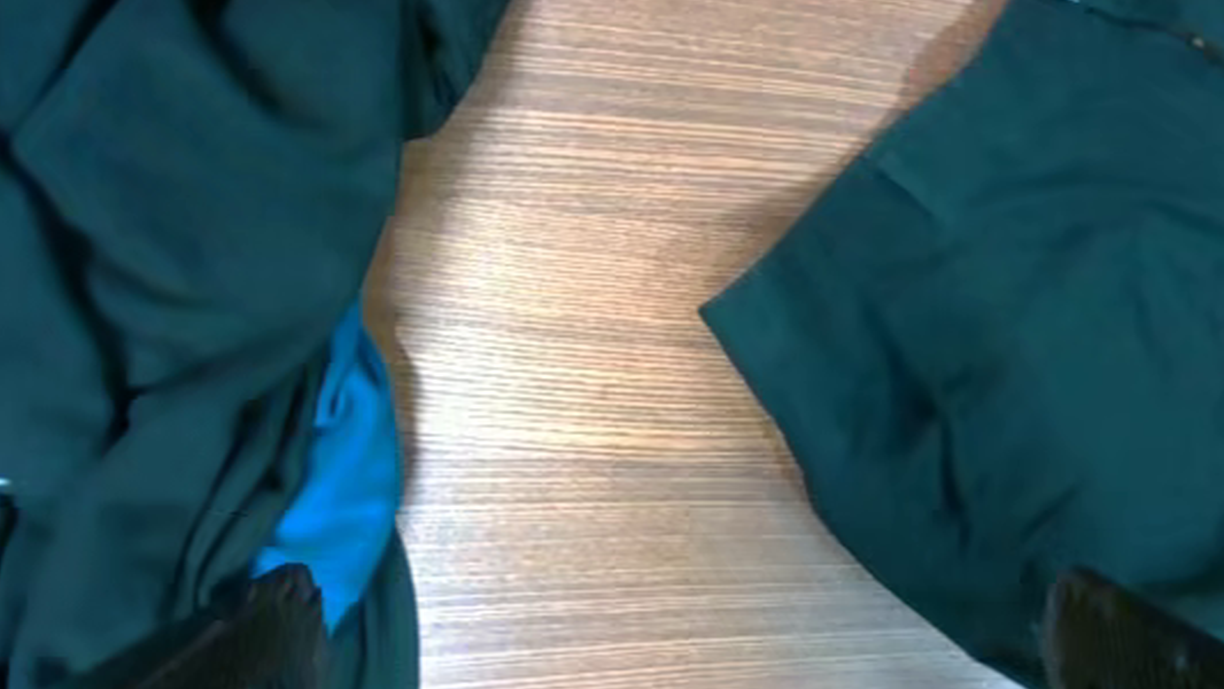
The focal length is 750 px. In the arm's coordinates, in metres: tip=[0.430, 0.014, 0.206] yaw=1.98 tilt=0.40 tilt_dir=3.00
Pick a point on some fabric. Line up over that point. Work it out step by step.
Fabric: at (1068, 334)
Going straight down, the gripper lands at: (573, 357)
Gap right in the image ≈ 0.229 m
Gap up in the image ≈ 0.008 m
Image right, in the arm's axes = (cos(yaw), sin(yaw)) = (cos(1.98), sin(1.98)) = (-0.398, 0.917)
Image up, in the arm's axes = (-sin(yaw), cos(yaw)) = (-0.917, -0.398)
Move = gap right · image right + gap up · image up = 0.229 · (-0.398, 0.917) + 0.008 · (-0.917, -0.398) = (-0.098, 0.207) m
New position = tip + move = (0.430, 0.014) + (-0.098, 0.207) = (0.332, 0.221) m
Length of the move = √((-0.098)² + 0.207²) = 0.229 m
Lined up before moving (within 0.02 m)? 0.229 ≥ 0.02, so no
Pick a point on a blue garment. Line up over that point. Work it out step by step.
Blue garment: at (334, 529)
Going straight down, the gripper lands at: (573, 357)
Gap right in the image ≈ -0.089 m
Gap up in the image ≈ -0.056 m
Image right, in the arm's axes = (cos(yaw), sin(yaw)) = (cos(1.98), sin(1.98)) = (-0.398, 0.917)
Image up, in the arm's axes = (-sin(yaw), cos(yaw)) = (-0.917, -0.398)
Move = gap right · image right + gap up · image up = -0.089 · (-0.398, 0.917) + (-0.056) · (-0.917, -0.398) = (0.087, -0.059) m
New position = tip + move = (0.430, 0.014) + (0.087, -0.059) = (0.517, -0.045) m
Length of the move = √(0.087² + (-0.059)²) = 0.105 m
Lined up before moving (within 0.02 m)? 0.105 ≥ 0.02, so no
